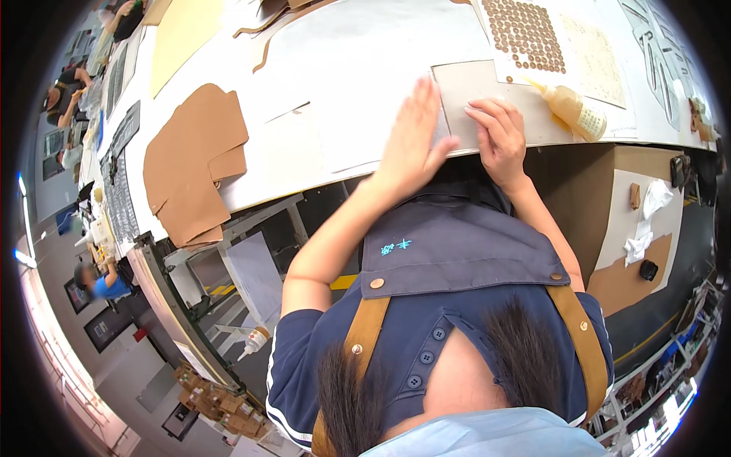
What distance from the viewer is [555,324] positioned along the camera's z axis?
16.1 centimetres

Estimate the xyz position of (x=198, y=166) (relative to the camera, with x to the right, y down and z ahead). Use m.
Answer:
(-0.389, -0.132, 0.389)

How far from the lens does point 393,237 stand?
0.30m

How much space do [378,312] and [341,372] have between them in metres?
0.07

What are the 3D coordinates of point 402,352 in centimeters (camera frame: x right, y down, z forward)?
(2.2, 11.2, 18.7)

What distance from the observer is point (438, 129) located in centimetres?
32.2

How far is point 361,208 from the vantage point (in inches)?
12.28

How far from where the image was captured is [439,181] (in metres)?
0.45

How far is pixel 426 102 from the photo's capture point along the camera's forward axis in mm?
266

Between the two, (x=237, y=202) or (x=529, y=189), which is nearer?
(x=529, y=189)

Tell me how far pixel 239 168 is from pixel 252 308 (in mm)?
524

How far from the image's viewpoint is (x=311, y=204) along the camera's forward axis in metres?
1.21

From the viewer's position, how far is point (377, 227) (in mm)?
346

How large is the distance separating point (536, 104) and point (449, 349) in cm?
37.3

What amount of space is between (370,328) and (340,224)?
0.530 feet

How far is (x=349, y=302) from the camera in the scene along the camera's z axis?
0.25 metres

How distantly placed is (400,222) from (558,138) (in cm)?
30.8

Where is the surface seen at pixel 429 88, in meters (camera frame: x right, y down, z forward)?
(0.068, -0.179, 0.261)

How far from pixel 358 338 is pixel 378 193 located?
0.579 ft
